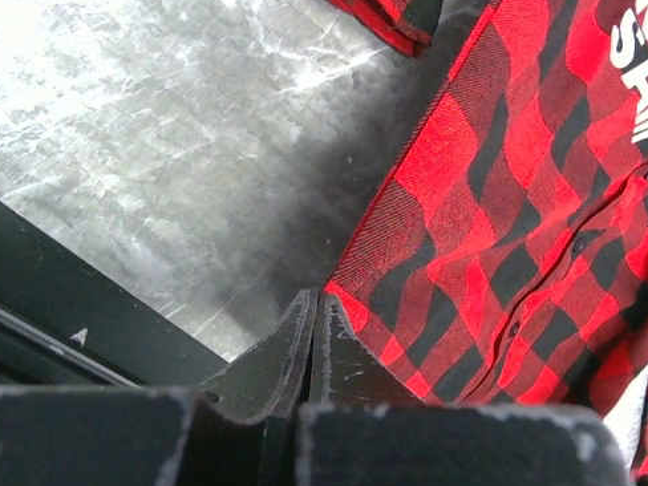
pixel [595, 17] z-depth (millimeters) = 288
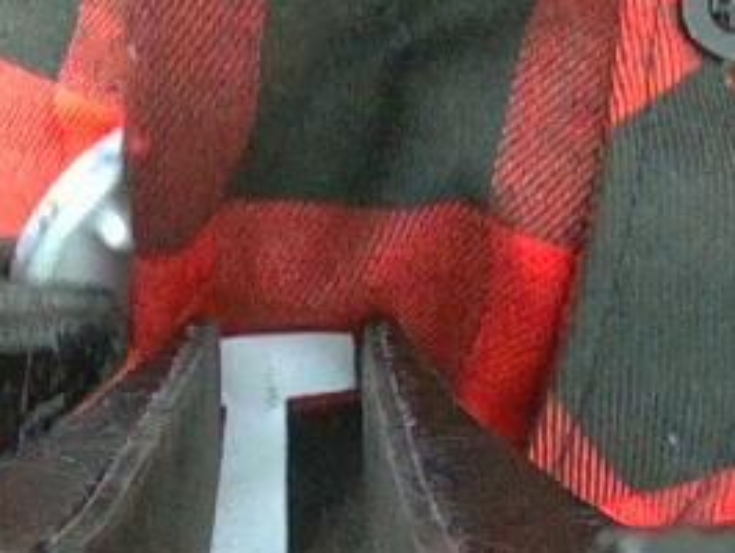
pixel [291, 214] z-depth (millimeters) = 128
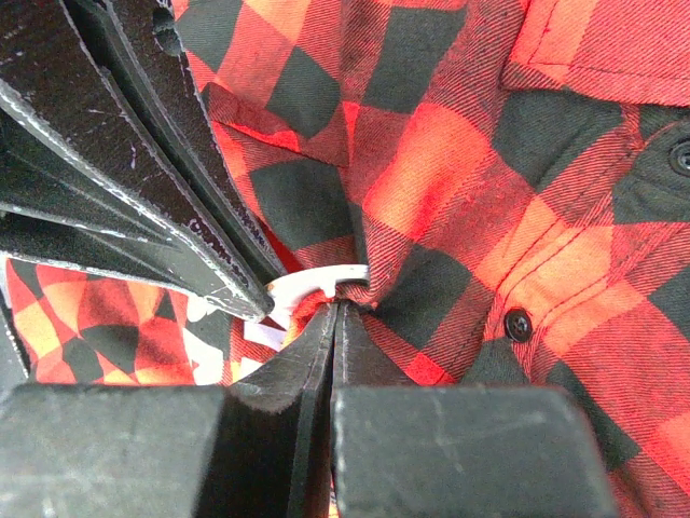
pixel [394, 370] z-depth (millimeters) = 85
